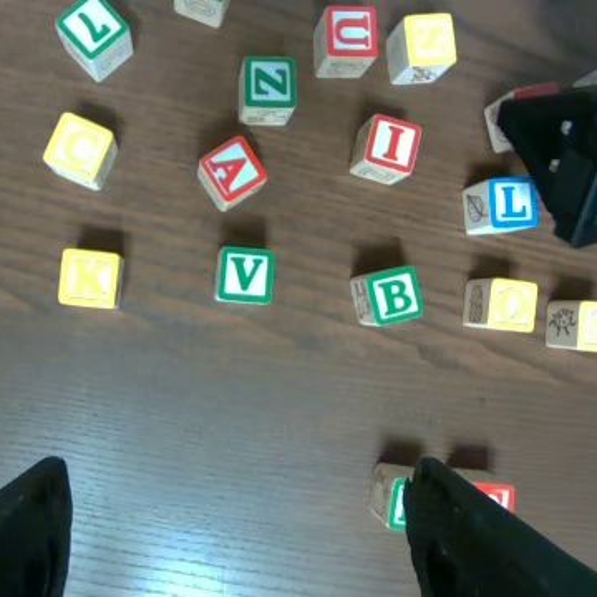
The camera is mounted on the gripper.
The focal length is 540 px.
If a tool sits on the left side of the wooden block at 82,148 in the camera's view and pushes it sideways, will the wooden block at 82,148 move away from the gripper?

no

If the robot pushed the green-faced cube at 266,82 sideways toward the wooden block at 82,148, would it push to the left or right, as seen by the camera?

left

